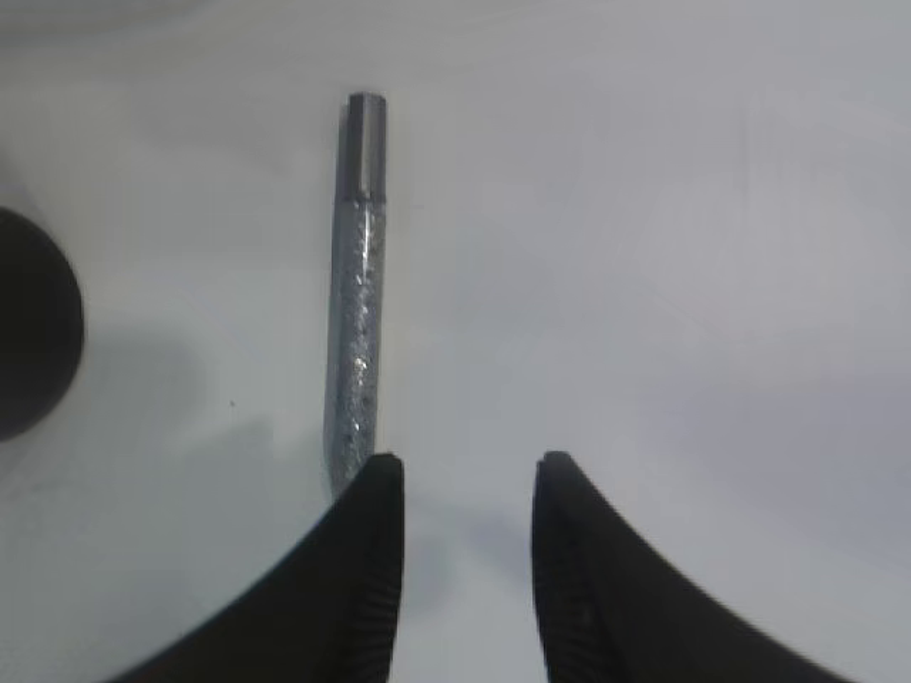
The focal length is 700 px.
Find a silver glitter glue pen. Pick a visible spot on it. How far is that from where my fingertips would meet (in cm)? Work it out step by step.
Where the fingertips would meet: pixel (469, 501), depth ≈ 12.0 cm
Silver glitter glue pen: pixel (359, 241), depth ≈ 22.0 cm
Forward = object depth - fingertip depth = 22.0 - 12.0 = 10.0 cm
Right of the fingertips ≈ -3.3 cm
Down from the fingertips ≈ -5.6 cm
Straight-line distance = √(forward² + right² + down²) = √(10.0² + (-3.3)² + (-5.6)²) = 11.9 cm
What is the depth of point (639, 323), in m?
0.224
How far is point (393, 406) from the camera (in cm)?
22.6
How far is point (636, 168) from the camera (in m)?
0.223
